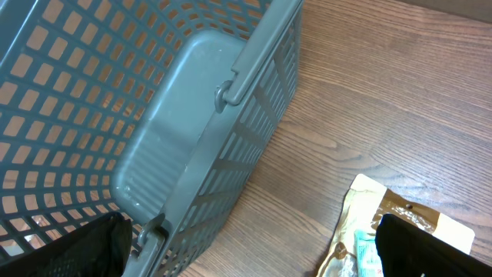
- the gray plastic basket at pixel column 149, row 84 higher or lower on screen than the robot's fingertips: higher
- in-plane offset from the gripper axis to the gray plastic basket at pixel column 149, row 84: left by 172mm, then down by 34mm
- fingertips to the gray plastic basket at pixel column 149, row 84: 404mm
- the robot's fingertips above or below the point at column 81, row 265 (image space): above
